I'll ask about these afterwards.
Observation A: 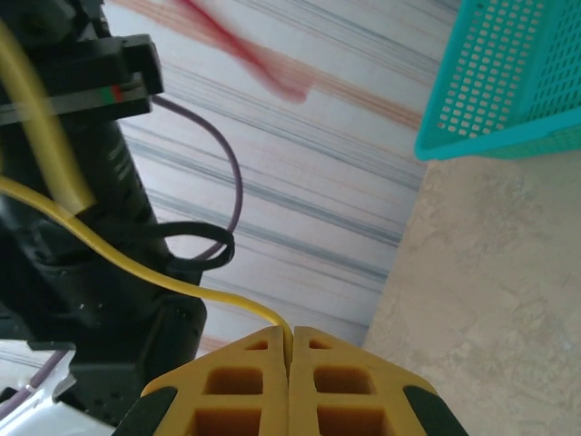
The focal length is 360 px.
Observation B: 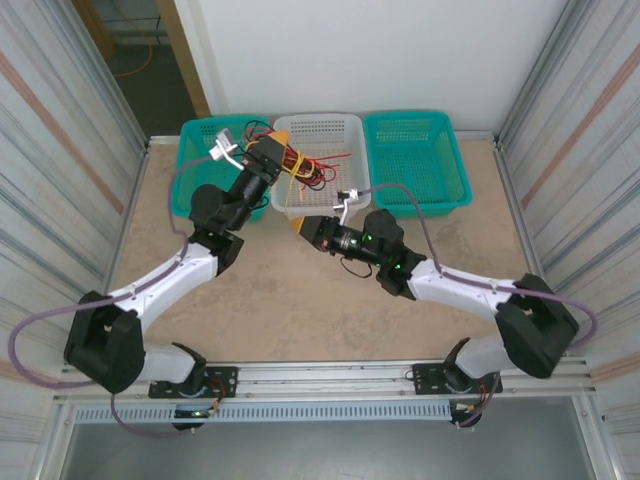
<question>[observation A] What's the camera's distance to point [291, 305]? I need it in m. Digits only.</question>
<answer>0.677</answer>
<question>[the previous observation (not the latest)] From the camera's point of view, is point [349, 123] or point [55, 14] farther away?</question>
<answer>point [349, 123]</answer>
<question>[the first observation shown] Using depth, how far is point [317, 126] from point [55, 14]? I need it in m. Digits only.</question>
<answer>0.578</answer>
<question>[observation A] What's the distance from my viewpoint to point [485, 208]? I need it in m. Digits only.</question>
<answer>0.443</answer>
